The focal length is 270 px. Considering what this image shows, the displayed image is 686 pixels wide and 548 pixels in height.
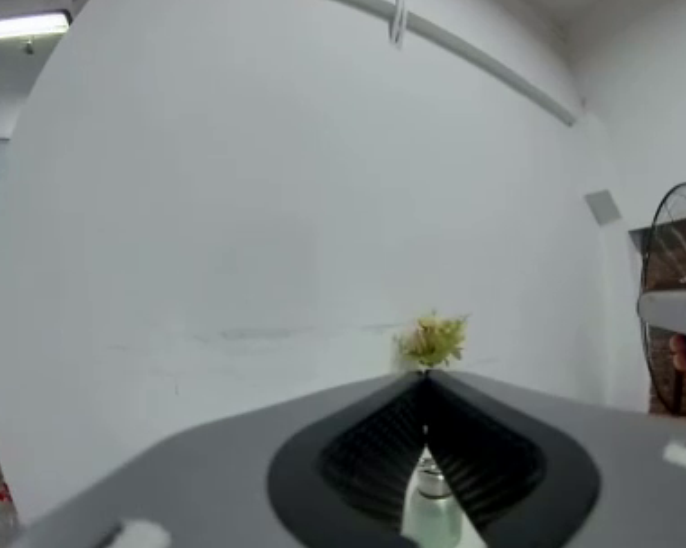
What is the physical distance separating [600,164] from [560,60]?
0.801 m

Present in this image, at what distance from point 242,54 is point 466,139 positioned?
0.748 metres

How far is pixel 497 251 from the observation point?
2.628 feet

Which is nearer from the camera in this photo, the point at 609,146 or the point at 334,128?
the point at 334,128

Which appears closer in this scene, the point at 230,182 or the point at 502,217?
the point at 230,182

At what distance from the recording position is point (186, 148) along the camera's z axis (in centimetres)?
55.9

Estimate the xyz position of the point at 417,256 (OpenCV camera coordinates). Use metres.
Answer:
(0.199, -0.045, 0.709)

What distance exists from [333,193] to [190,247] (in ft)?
1.113

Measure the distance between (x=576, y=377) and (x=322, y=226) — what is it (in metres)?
1.262

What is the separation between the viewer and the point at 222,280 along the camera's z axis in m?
0.573

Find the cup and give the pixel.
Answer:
(432,498)

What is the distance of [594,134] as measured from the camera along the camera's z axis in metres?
1.042

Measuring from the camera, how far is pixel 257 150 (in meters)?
0.605

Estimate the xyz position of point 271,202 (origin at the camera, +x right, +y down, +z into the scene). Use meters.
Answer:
(-0.164, -0.157, 0.610)

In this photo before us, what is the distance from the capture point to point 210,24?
0.570m

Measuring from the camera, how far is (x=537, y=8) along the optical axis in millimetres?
1036

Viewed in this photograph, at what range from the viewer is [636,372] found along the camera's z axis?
87.3cm

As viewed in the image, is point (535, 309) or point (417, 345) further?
point (535, 309)
